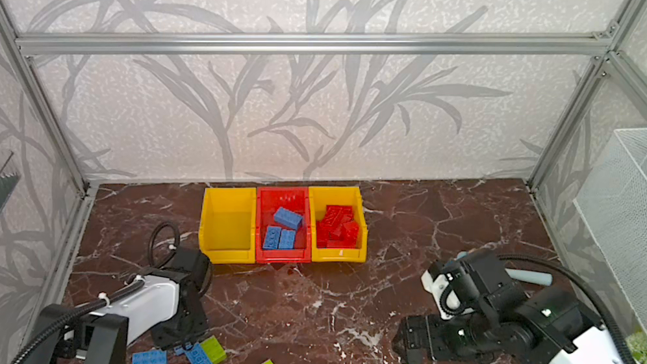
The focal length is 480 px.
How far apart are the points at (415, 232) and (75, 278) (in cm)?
78.2
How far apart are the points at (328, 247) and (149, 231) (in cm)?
42.9
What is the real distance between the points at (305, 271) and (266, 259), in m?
0.09
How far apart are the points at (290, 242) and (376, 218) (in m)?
0.23
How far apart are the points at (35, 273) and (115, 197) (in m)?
0.26
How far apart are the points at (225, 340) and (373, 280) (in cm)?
34.5
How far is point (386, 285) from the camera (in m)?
1.04
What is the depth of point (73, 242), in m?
1.14
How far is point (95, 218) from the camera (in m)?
1.17
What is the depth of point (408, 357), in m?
0.66
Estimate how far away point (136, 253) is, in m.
1.09
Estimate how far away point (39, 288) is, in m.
1.08
